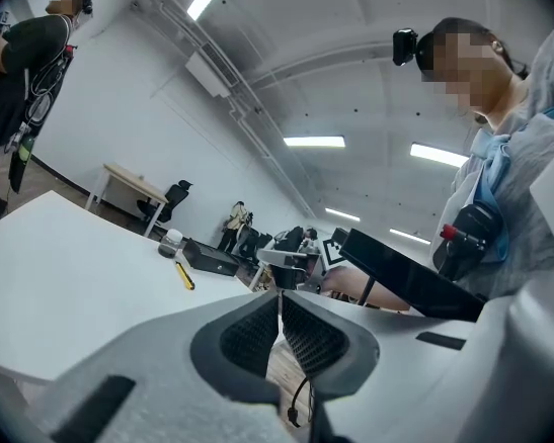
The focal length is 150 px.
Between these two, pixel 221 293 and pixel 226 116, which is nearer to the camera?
pixel 221 293

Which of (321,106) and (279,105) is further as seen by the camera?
(279,105)

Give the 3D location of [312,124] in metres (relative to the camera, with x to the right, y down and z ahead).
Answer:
(0.773, -2.111, 2.960)

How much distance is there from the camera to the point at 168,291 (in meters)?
0.36

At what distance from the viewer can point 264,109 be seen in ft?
7.45

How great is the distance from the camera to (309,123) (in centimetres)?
298.3

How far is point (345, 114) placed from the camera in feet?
7.55

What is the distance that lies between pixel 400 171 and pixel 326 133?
72.99 inches

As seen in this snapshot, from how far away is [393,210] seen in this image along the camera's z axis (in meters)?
4.25

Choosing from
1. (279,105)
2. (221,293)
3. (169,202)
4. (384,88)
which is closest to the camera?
(221,293)

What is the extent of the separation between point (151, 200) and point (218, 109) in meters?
2.32

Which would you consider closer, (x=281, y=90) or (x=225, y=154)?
(x=281, y=90)

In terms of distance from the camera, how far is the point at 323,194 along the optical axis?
6.04 meters

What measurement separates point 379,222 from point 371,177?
2.29 m

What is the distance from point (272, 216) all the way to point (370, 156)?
339.4 cm

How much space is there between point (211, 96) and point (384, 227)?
6.38 m

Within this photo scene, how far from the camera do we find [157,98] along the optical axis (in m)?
1.82

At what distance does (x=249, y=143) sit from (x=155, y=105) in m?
2.29

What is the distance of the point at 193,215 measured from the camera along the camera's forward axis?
10.396ft

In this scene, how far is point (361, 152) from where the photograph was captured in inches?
116.40

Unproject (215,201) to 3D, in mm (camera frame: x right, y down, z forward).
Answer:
(-1451, -459, 3449)

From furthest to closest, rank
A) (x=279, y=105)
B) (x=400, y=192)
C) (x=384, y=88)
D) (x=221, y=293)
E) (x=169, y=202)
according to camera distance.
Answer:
(x=400, y=192)
(x=279, y=105)
(x=169, y=202)
(x=384, y=88)
(x=221, y=293)

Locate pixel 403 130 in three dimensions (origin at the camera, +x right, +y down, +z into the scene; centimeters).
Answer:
(213.1, -151.1, 189.9)
